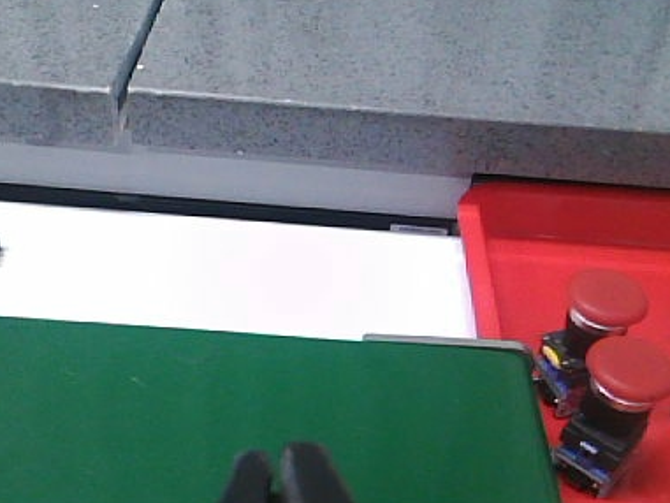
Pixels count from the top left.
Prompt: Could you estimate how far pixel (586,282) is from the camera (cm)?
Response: 43.7

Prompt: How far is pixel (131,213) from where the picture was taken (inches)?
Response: 22.5

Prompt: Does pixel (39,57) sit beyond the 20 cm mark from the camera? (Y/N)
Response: Y

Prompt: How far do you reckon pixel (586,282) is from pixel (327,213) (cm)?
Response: 20.2

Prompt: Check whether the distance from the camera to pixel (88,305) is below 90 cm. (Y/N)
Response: Y

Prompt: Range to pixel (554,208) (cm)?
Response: 56.7

